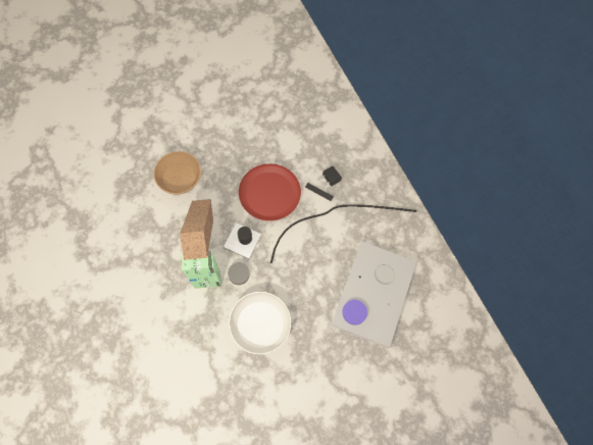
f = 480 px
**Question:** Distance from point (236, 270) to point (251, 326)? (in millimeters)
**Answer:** 116 millimetres

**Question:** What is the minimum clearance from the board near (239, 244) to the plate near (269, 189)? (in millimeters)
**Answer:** 26 millimetres

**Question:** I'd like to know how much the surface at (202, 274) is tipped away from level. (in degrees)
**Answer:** 90 degrees

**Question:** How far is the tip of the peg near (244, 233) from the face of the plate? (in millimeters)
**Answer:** 33 millimetres

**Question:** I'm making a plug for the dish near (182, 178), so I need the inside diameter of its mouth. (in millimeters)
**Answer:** 99 millimetres

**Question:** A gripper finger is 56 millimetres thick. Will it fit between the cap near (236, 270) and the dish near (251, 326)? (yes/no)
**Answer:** no

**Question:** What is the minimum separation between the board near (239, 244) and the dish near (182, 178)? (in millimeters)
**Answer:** 120 millimetres

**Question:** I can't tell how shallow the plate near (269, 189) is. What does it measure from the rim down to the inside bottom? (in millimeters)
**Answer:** 12 millimetres

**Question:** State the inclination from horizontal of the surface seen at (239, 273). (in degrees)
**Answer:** 0 degrees

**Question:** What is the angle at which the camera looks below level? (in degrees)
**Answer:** 69 degrees

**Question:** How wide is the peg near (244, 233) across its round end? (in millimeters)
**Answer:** 30 millimetres

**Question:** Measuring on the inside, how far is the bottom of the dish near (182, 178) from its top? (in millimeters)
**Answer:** 25 millimetres

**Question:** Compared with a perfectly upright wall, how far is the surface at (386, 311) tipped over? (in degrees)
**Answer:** 90 degrees

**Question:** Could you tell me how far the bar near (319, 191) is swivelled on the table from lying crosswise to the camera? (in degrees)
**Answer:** 30 degrees

